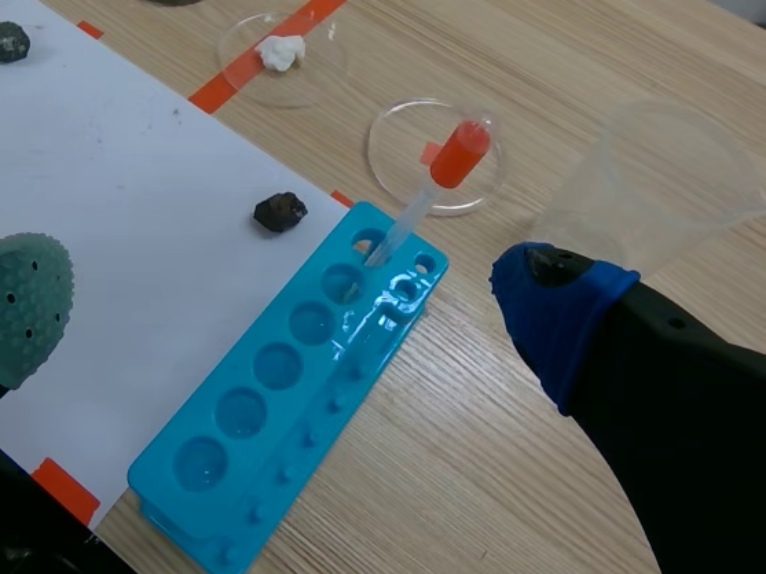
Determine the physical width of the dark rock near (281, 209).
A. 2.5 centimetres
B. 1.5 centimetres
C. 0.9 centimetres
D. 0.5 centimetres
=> A
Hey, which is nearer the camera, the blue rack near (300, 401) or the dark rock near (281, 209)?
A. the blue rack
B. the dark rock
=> A
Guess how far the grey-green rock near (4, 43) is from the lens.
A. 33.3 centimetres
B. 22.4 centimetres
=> A
